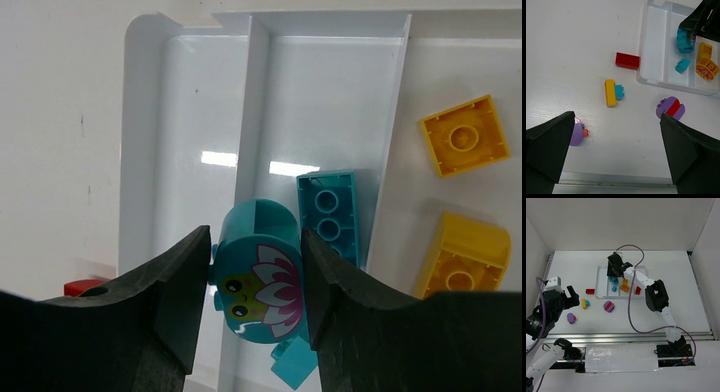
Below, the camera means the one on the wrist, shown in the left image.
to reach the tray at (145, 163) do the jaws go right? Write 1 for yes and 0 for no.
0
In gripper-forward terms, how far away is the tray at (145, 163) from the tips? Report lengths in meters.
Roughly 0.079m.
